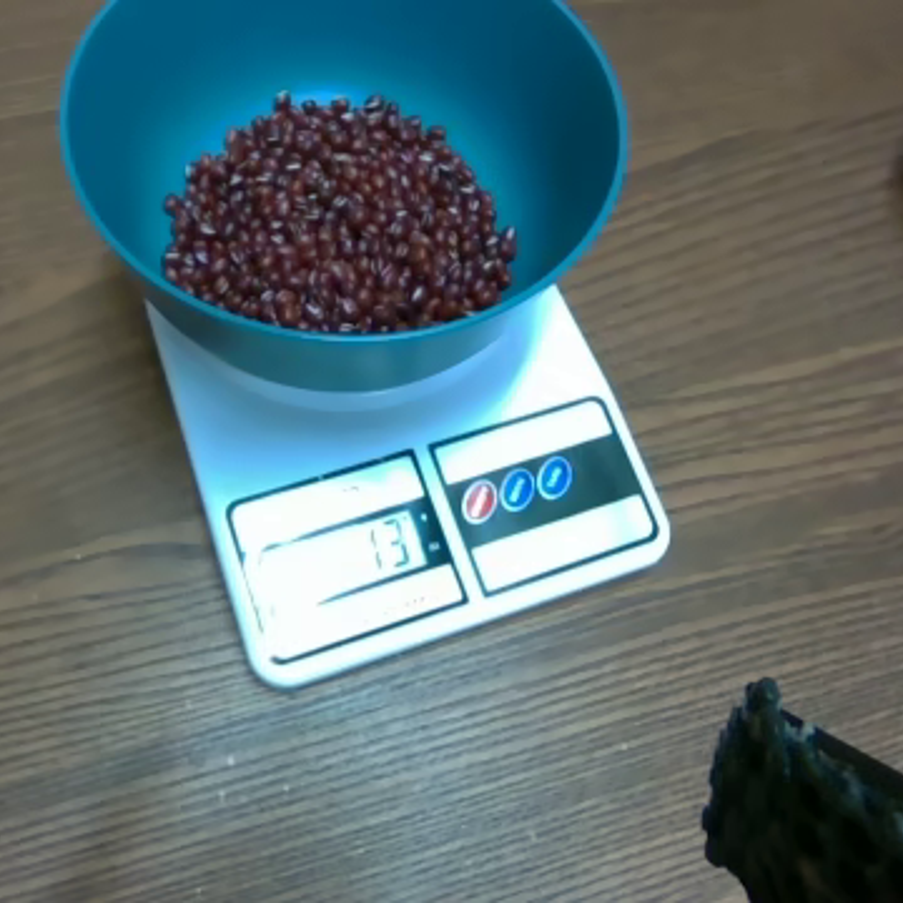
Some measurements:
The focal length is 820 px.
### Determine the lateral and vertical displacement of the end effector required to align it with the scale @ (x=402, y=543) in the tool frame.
Right: 0.020 m, down: 0.075 m

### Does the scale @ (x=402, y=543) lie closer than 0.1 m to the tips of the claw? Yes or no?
No

